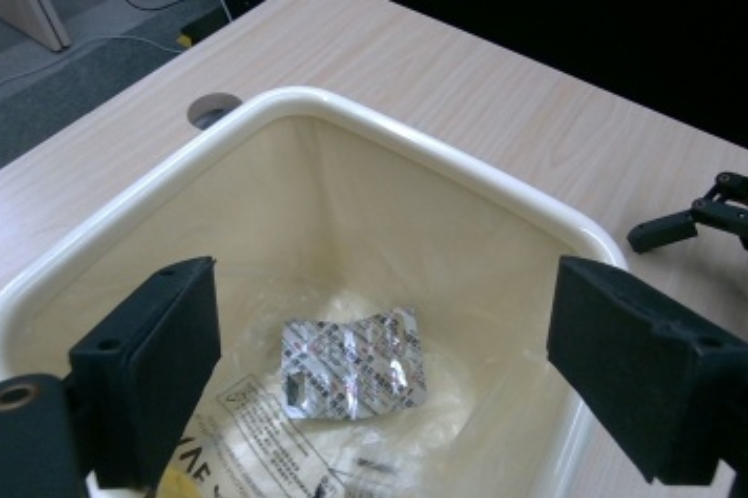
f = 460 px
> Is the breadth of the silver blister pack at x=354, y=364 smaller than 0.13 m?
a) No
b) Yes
b
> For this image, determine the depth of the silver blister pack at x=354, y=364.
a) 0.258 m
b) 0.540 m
a
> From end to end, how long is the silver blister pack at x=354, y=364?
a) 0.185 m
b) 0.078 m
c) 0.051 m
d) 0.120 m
b
